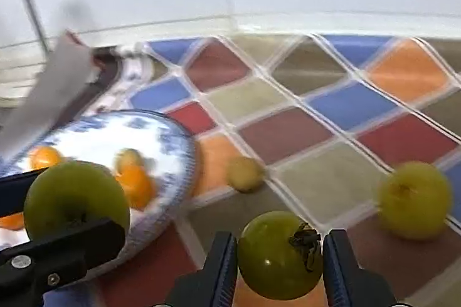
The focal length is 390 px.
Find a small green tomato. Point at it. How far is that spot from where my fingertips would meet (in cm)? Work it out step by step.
Where the fingertips would meet: at (282, 243), depth ≈ 12.9 cm
Small green tomato: at (279, 256), depth ≈ 11.4 cm
Ahead = object depth − fingertip depth = 11.4 − 12.9 = -1.5 cm
Right of the fingertips ≈ -0.1 cm
Down from the fingertips ≈ 0.0 cm
Straight-line distance = √(ahead² + right² + down²) = √((-1.5)² + (-0.1)² + 0.0²) = 1.5 cm
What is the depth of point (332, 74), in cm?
41.2
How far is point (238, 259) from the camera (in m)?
0.119
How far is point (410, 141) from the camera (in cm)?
31.7
